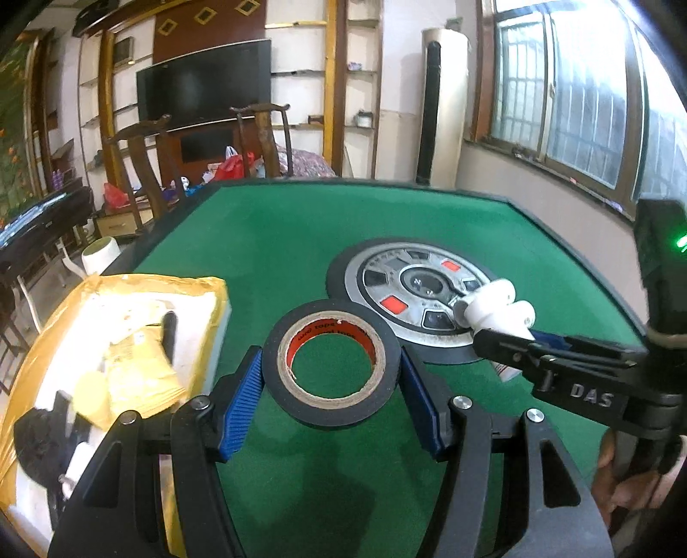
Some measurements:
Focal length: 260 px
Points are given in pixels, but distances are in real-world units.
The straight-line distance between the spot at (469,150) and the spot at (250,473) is 213.9 cm.
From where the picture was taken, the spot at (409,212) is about 46.5 cm away.
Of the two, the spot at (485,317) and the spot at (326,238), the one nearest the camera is the spot at (485,317).
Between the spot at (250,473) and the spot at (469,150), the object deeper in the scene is the spot at (469,150).
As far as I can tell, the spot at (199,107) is 153.9 cm from the camera.
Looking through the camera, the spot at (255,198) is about 50.9 cm away.
